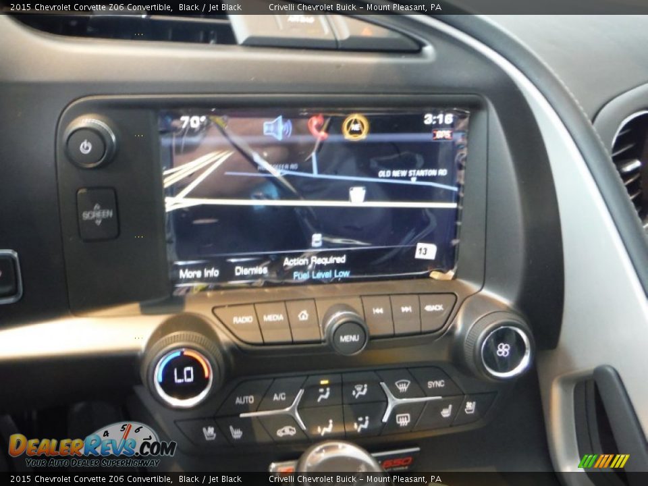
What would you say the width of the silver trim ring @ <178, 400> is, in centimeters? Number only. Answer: 3.5
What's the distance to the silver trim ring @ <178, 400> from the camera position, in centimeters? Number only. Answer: 57.4
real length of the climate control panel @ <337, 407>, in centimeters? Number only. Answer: 20.0
